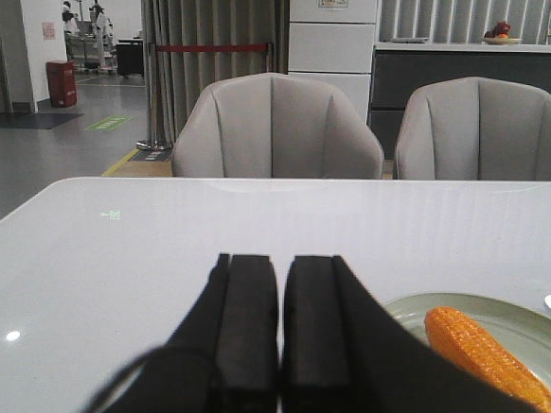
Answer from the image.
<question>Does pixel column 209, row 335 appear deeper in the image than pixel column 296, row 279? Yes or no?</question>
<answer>No</answer>
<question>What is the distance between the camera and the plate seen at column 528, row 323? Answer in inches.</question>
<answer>The depth is 16.7in.</answer>
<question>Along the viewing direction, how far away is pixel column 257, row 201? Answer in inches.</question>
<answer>Somewhere near 30.7in.</answer>
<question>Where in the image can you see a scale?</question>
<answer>I can't tell, because I don't see any scale.</answer>
